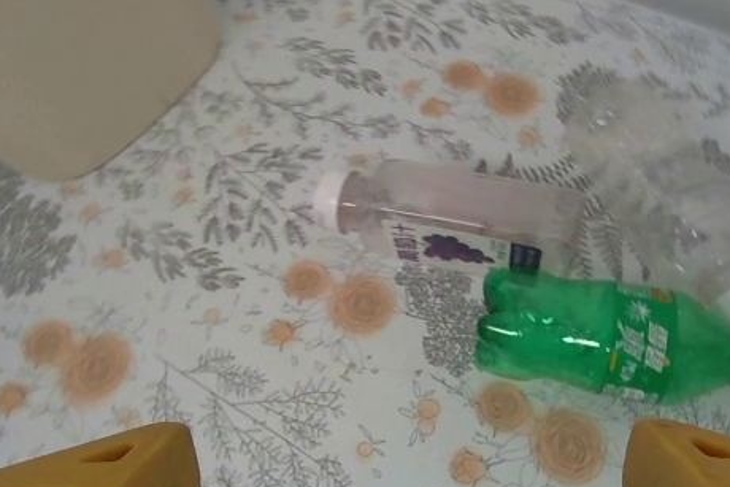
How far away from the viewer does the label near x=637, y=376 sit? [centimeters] Depth: 30.8 cm.
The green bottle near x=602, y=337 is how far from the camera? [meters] Roughly 0.310 m.
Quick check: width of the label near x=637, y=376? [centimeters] 2.9 cm wide.
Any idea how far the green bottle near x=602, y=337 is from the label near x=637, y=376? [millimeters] Close to 26 mm.
